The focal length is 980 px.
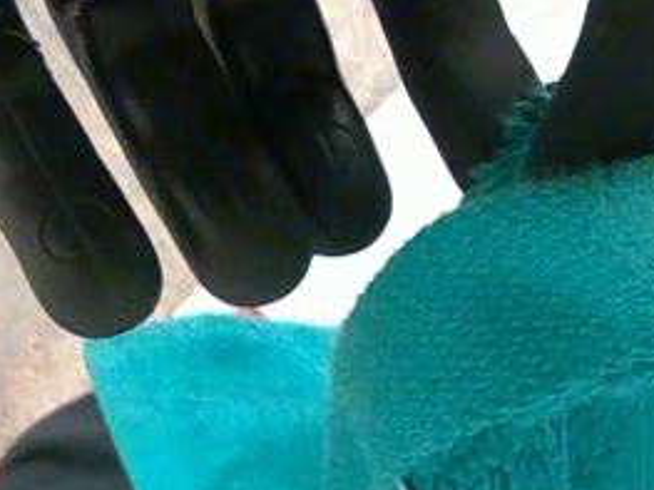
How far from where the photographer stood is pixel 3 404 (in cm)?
64.0

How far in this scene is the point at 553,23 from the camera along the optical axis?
0.634 m

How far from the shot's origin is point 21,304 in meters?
0.645

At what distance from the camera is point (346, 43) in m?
0.753
